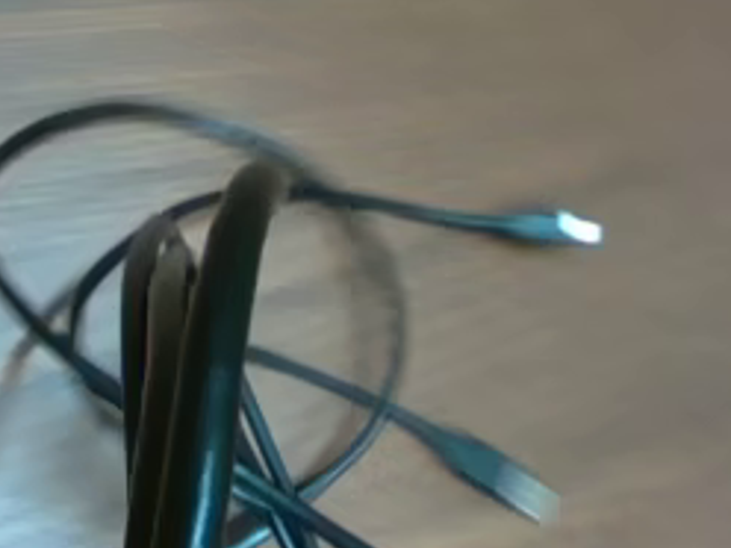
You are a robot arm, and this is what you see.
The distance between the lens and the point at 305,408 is 32.4 centimeters.
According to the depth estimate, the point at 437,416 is 34.8 centimeters from the camera.
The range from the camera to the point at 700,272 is 42.9 centimeters.
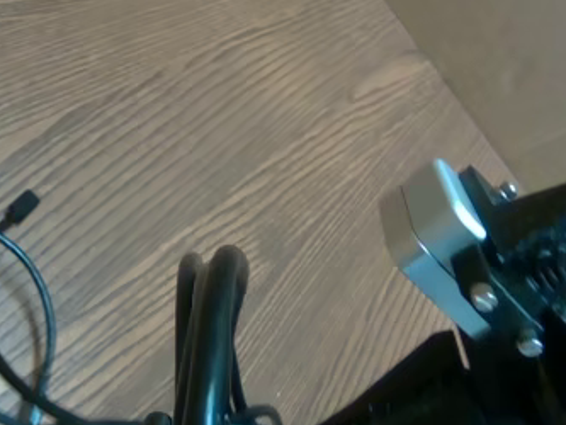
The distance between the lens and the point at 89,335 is 32.8 centimeters.
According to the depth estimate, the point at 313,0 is 72.0 centimeters from the camera.
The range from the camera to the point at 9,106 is 35.9 centimeters.
